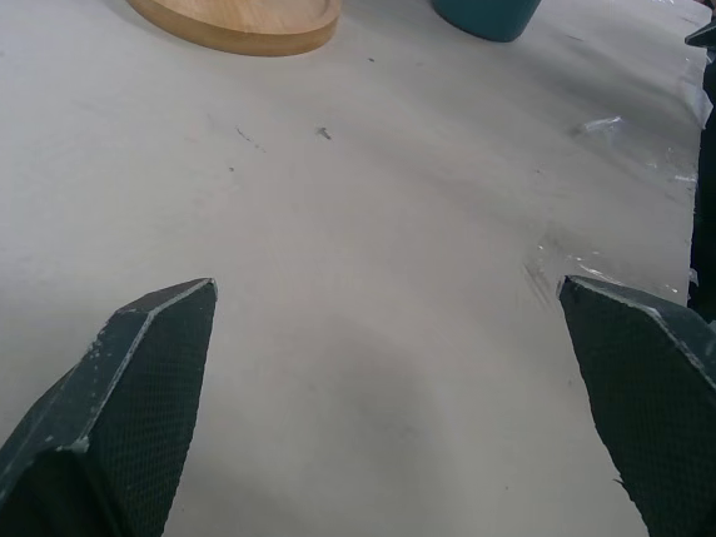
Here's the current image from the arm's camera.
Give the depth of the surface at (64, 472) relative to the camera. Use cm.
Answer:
5.4 cm
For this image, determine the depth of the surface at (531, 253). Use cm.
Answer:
20.8 cm
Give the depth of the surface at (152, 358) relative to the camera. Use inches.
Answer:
2.7 in
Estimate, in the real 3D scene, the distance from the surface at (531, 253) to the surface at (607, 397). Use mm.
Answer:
131 mm
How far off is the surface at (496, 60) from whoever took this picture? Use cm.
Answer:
32.9 cm
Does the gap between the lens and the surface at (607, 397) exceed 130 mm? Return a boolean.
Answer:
false
